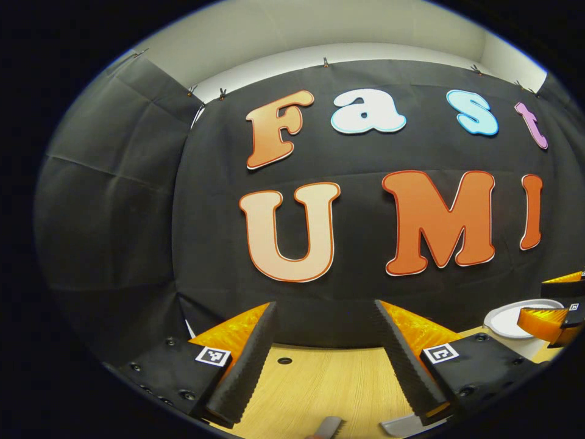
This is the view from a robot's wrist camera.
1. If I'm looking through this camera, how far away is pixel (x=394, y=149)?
49.2 cm
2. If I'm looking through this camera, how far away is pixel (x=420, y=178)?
44.9 cm
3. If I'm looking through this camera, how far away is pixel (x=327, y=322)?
50.3 cm
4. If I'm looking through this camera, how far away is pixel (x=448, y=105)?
42.1 cm
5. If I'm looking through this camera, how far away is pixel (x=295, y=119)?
63.8 cm
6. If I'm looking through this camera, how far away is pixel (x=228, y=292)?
59.8 cm
